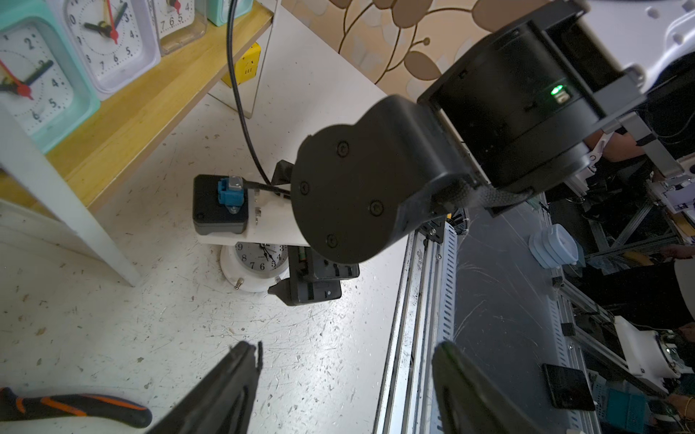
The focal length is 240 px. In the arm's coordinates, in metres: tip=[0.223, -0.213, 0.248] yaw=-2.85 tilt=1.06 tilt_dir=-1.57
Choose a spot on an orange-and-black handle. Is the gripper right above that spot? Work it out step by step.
Orange-and-black handle: at (85, 404)
Going straight down, the gripper lands at: (252, 360)
Error right in the image ≈ -0.130 m
Error up in the image ≈ -0.031 m
Image right, in the arm's axes = (cos(yaw), sin(yaw)) = (cos(-2.85), sin(-2.85)) = (-0.958, -0.287)
Image up, in the arm's axes = (-sin(yaw), cos(yaw)) = (0.287, -0.958)
Move = error right × image right + error up × image up = -0.130 × (-0.958, -0.287) + (-0.031) × (0.287, -0.958) = (0.116, 0.067) m
Target = tip + move = (0.223, -0.213) + (0.116, 0.067) = (0.339, -0.146) m
Distance to move = √(0.116² + 0.067²) = 0.134 m
Lined up (within 0.02 m)? 0.134 ≥ 0.02, so no
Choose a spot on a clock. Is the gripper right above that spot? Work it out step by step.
Clock: at (109, 28)
Going straight down, the gripper lands at: (252, 360)
Error right in the image ≈ -0.145 m
Error up in the image ≈ 0.166 m
Image right, in the arm's axes = (cos(yaw), sin(yaw)) = (cos(-2.85), sin(-2.85)) = (-0.958, -0.287)
Image up, in the arm's axes = (-sin(yaw), cos(yaw)) = (0.287, -0.958)
Move = error right × image right + error up × image up = -0.145 × (-0.958, -0.287) + 0.166 × (0.287, -0.958) = (0.187, -0.117) m
Target = tip + move = (0.223, -0.213) + (0.187, -0.117) = (0.410, -0.330) m
Distance to move = √(0.187² + (-0.117)²) = 0.221 m
Lined up (within 0.02 m)? 0.221 ≥ 0.02, so no
